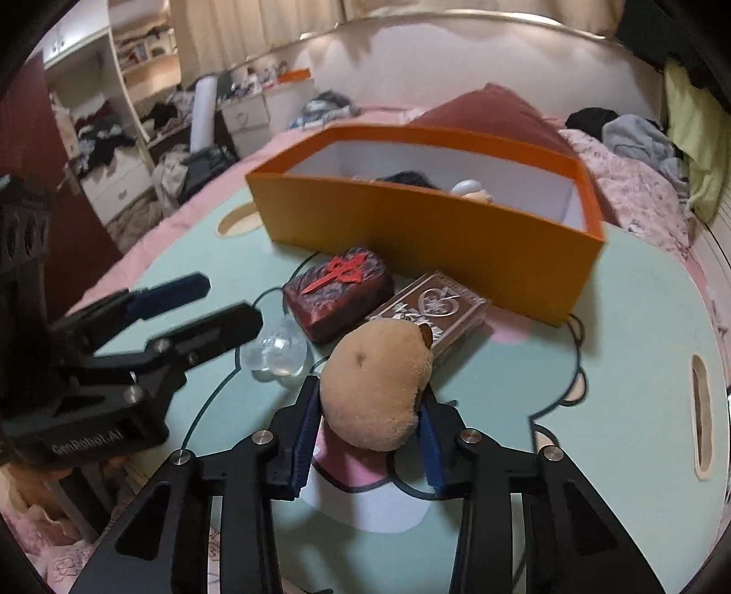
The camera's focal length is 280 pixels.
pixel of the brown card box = [434, 310]
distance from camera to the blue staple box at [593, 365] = blue staple box not found
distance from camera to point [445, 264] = 15.7 cm
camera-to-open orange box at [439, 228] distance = 13.9 cm
